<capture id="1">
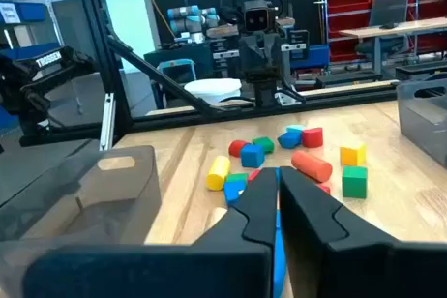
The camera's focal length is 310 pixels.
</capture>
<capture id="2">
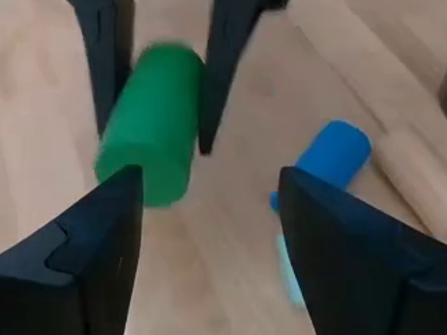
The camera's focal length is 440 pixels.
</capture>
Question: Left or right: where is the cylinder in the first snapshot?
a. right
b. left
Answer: a

